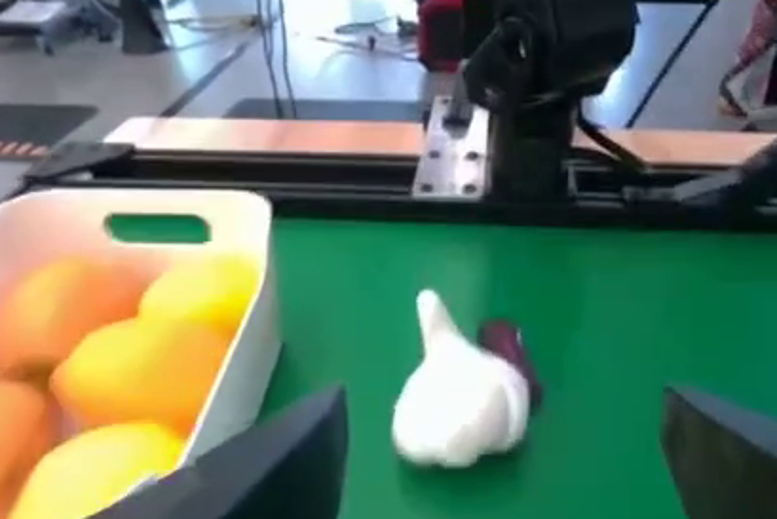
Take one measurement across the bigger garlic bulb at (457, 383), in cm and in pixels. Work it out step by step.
True size: about 5.5 cm
Edge pixels: (412, 374), (531, 399)
Size in the image = sqrt((531 - 412)^2 + (399 - 374)^2) = 122 px
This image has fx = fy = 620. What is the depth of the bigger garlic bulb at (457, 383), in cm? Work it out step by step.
Depth = focal length * true size / size in the image = 620 * 5.5 / 122 = 28.0 cm
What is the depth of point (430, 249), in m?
0.426
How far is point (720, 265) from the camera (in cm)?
40.6
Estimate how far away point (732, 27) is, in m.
3.214
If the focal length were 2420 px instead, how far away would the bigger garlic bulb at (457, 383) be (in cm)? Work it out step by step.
Depth = focal length * true size / size in the image = 2420 * 5.5 / 122 = 109.1 cm
